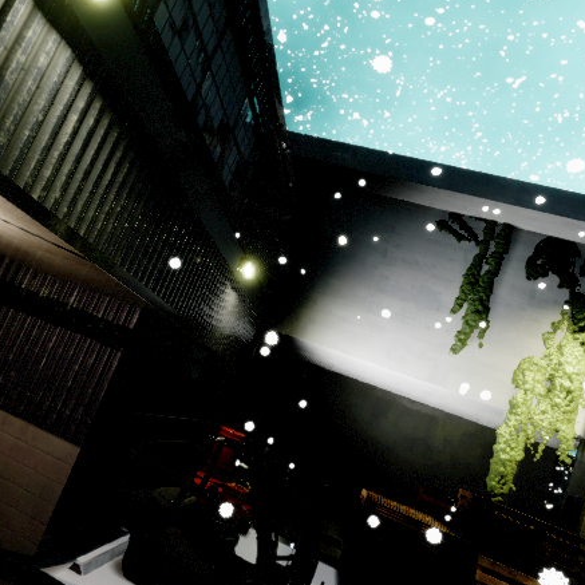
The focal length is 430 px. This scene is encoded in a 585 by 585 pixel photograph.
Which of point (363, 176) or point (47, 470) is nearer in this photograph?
point (47, 470)

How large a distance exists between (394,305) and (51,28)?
10699 mm

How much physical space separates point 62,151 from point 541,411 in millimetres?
11967

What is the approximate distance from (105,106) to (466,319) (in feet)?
35.2

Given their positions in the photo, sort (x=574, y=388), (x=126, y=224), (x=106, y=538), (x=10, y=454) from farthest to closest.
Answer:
(x=574, y=388) > (x=106, y=538) > (x=10, y=454) > (x=126, y=224)

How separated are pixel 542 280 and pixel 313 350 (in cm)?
643

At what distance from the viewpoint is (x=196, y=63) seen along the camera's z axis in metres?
5.38

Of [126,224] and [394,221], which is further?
[394,221]

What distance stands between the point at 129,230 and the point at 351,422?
1260cm

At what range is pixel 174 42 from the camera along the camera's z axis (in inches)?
191

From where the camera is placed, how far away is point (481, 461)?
577 inches

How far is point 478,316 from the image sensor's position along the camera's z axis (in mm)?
12128

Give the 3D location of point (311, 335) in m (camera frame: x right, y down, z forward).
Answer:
(0.49, 1.30, 12.45)

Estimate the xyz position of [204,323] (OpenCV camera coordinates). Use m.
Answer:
(-1.63, 0.59, 7.67)

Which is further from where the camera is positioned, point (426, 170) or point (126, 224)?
point (426, 170)

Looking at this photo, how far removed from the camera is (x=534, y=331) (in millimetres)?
11986

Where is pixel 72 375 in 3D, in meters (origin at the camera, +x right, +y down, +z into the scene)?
(-2.86, 1.09, 5.21)

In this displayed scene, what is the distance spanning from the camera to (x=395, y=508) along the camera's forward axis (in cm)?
878

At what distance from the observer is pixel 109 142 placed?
159 inches

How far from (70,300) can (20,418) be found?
1658 millimetres

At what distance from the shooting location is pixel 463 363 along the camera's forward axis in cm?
1186

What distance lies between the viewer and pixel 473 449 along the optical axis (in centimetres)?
1479

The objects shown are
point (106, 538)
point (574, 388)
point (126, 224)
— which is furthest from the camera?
point (574, 388)
